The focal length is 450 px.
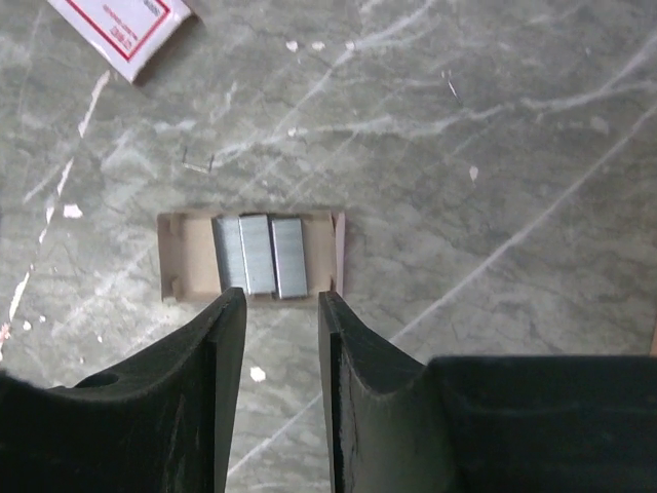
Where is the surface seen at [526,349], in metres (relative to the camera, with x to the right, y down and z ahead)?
(0.088, 0.046, 0.205)

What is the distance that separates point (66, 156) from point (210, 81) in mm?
73

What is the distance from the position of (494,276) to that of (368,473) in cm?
15.5

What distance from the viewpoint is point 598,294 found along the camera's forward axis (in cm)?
20.2

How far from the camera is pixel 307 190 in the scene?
0.635 ft

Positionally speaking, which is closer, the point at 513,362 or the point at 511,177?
the point at 513,362

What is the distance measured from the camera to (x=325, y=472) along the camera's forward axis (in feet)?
0.697

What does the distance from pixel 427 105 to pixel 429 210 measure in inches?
1.73

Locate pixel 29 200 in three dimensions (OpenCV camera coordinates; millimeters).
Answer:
(-136, -21, 192)

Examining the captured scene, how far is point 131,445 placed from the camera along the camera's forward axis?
0.051 m

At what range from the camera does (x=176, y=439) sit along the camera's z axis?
2.62 inches

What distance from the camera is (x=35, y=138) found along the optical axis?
0.618 feet

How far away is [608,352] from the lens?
8.09 inches

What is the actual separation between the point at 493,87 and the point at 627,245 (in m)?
0.090

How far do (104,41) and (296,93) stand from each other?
8.0cm

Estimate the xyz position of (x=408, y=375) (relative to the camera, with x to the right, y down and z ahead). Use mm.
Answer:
(13, 22, 77)

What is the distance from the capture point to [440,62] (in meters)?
0.187

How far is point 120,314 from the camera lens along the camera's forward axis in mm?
200

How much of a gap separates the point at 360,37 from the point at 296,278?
0.105 m

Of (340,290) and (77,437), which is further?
(340,290)

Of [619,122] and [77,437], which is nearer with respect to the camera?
[77,437]
